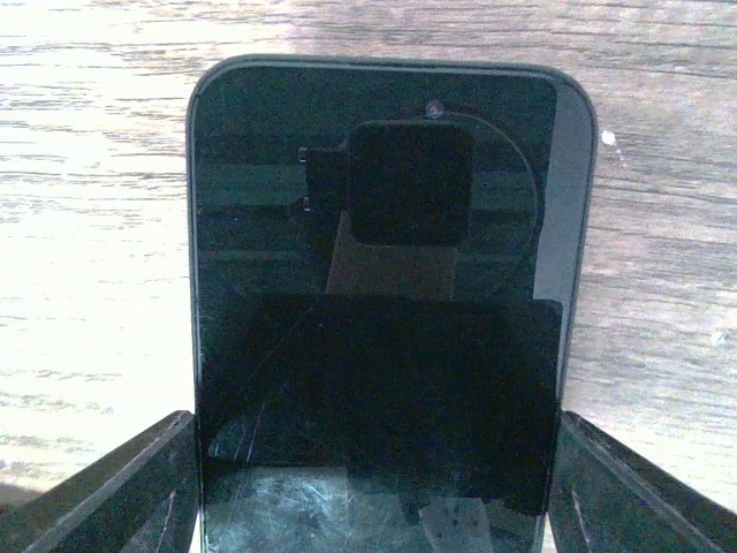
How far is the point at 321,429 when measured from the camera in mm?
87

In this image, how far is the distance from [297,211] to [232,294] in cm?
2.0

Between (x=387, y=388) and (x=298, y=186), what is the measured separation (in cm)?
4.1

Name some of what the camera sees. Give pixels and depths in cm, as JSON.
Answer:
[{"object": "phone", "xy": [386, 288], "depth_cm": 8.3}]

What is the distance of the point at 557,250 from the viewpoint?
82 millimetres

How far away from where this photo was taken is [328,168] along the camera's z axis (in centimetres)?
8.0

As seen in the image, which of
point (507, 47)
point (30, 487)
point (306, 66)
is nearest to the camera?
point (306, 66)

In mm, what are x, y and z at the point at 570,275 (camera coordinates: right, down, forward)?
(38, 0, 83)

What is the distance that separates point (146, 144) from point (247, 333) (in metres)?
0.061

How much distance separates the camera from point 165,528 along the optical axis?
81 millimetres

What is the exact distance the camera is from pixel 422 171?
0.080m

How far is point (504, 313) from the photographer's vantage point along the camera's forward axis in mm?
84

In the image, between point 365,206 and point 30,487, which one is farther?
point 30,487

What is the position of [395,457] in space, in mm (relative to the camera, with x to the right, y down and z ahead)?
(6, 36, 88)

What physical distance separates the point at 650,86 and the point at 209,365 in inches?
4.29

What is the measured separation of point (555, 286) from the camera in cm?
8.3

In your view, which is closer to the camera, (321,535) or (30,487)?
(321,535)

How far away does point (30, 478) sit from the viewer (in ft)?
0.440
